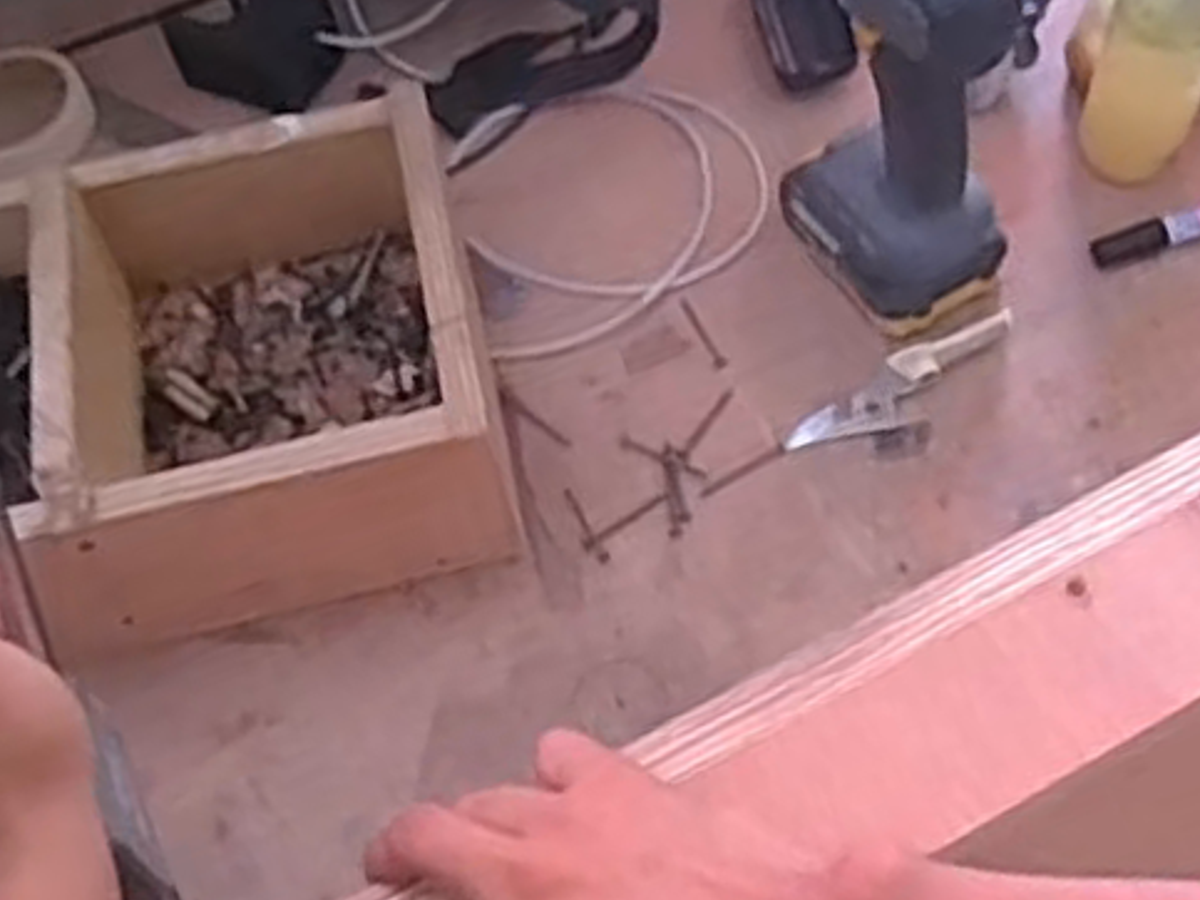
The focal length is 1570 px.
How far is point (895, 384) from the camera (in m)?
0.779
